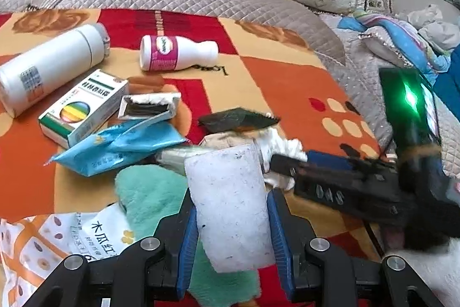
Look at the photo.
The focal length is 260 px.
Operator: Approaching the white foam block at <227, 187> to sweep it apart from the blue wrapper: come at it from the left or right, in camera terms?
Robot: Left.
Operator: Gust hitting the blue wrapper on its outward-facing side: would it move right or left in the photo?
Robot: Right.
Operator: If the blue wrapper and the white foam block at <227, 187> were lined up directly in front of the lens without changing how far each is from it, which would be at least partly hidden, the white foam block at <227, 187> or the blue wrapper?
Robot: The blue wrapper.
